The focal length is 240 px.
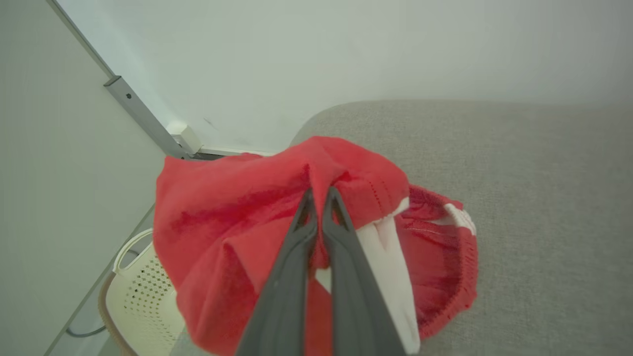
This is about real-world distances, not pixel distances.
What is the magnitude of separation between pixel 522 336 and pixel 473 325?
28 millimetres

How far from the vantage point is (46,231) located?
476 mm

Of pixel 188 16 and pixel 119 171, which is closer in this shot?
pixel 188 16

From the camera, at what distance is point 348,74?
1.508 ft

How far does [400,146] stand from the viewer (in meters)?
0.290

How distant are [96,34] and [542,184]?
88.0 cm

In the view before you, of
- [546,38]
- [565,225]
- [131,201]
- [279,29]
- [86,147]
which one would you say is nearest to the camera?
[565,225]

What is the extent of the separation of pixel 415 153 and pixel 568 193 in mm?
138

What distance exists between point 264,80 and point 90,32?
0.428 m

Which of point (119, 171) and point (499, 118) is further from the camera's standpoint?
point (119, 171)

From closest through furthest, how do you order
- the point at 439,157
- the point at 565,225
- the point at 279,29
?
the point at 565,225
the point at 439,157
the point at 279,29

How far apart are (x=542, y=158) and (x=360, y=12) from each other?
33.2 cm

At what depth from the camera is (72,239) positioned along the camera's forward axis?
524 mm

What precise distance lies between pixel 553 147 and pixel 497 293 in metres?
0.192

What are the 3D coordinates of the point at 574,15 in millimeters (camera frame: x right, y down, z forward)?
(342, -229, 290)

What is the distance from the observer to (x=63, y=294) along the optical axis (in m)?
0.517

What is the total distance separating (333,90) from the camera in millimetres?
492

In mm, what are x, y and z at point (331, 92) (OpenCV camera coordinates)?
(32, -199, 498)

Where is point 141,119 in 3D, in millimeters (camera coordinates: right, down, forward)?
(-454, -179, 615)

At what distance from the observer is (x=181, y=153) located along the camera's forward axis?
0.755 m

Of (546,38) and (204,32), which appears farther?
(204,32)

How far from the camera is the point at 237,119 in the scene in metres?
0.650

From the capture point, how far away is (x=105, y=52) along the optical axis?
553mm
